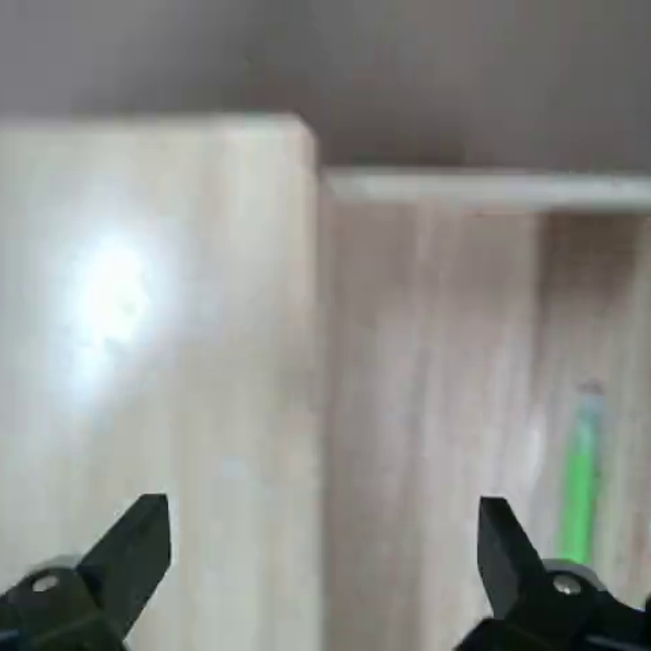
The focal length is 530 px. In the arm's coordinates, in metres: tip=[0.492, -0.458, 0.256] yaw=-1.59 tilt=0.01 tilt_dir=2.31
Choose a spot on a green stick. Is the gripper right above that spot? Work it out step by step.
Green stick: pixel (579, 474)
Going straight down, the gripper lands at: (348, 379)
Offset right in the image: about 0.142 m
Offset up in the image: about -0.059 m
Image right, in the arm's axes = (cos(yaw), sin(yaw)) = (cos(-1.59), sin(-1.59)) = (-0.019, -1.000)
Image up, in the arm's axes = (-sin(yaw), cos(yaw)) = (1.000, -0.019)
Move = offset right * image right + offset up * image up = 0.142 * (-0.019, -1.000) + (-0.059) * (1.000, -0.019) = (-0.062, -0.141) m
Target = tip + move = (0.492, -0.458) + (-0.062, -0.141) = (0.430, -0.599) m
Distance to move = sqrt((-0.062)^2 + (-0.141)^2) = 0.154 m
Lined up (within 0.02 m)? 0.154 >= 0.02, so no
